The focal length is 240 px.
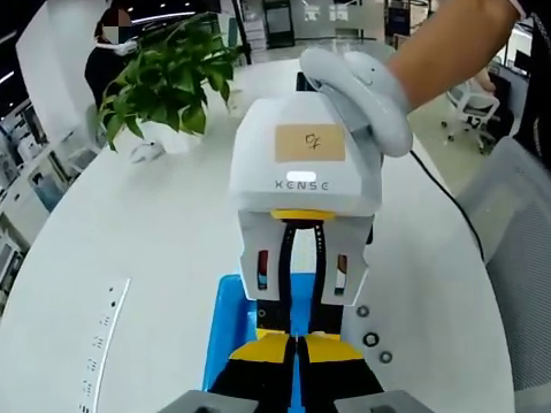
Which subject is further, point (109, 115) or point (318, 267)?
point (109, 115)

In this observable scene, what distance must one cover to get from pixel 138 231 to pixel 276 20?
6.13 m

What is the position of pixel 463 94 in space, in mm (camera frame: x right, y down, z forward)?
(1505, -966, 1386)

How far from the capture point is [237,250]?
0.36 meters

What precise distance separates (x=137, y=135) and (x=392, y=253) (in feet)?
2.01

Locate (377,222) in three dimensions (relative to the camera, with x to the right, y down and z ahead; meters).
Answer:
(0.158, 0.023, 0.350)

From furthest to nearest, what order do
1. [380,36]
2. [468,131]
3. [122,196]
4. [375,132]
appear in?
[380,36], [468,131], [122,196], [375,132]

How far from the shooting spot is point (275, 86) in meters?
0.95

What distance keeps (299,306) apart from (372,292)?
0.307 ft

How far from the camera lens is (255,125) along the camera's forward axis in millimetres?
94

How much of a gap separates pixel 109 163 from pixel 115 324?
2.179 ft

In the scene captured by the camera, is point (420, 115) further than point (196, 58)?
Yes

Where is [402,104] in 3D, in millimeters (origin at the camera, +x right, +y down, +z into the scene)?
(56, -48, 92)

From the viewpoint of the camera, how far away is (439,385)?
164 millimetres

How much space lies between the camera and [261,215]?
0.15m

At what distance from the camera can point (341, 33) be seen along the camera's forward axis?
4.44 m

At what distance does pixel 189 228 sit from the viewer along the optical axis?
413mm

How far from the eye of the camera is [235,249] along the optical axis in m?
0.36

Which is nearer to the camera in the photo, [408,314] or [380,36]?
[408,314]

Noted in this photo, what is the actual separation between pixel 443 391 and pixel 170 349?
340mm

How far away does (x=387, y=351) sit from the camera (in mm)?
215

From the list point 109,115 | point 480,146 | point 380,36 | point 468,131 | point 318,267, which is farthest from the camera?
point 380,36

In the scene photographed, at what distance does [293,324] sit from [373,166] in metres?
0.23
